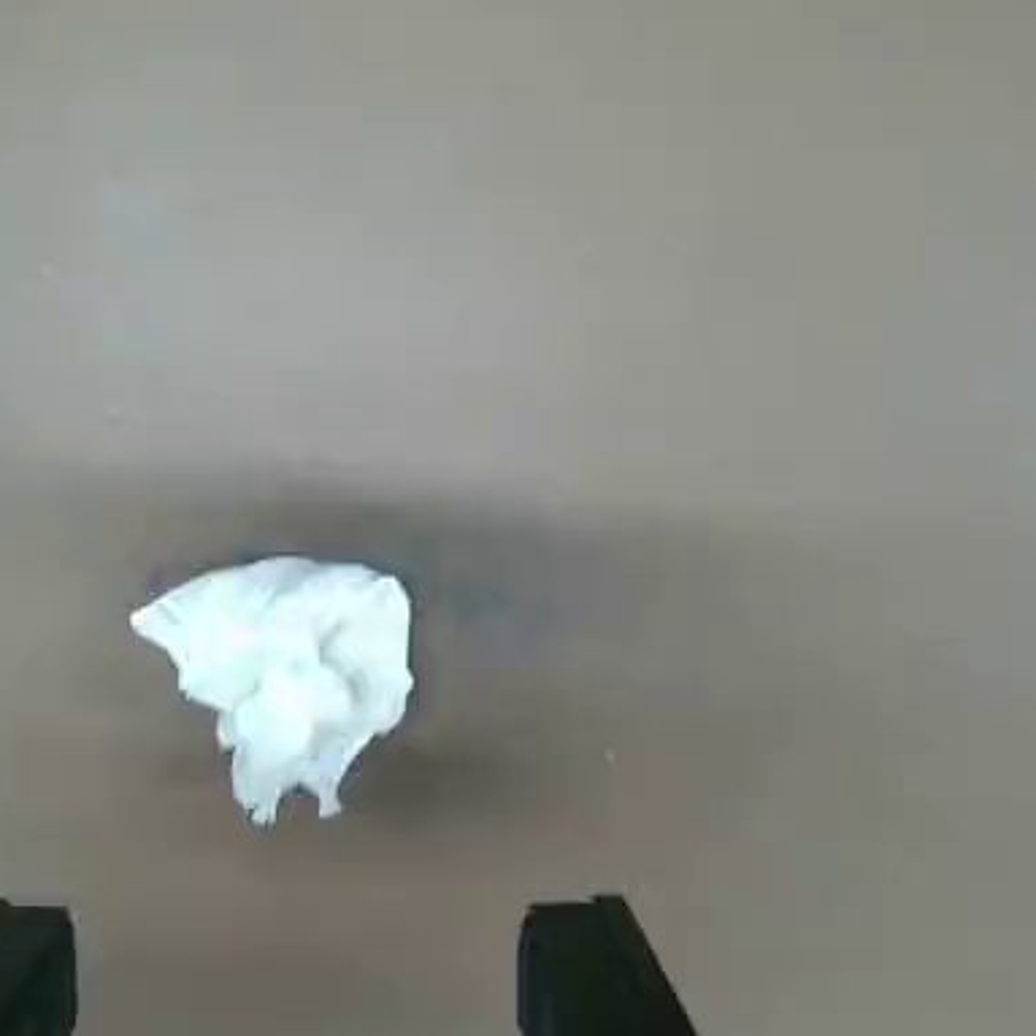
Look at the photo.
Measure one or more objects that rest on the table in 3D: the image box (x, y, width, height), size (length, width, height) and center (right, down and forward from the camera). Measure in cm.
crumpled white tissue: [130, 557, 284, 268], [7.7, 7.3, 3.9], [-6.5, 4.3, 31.2] cm

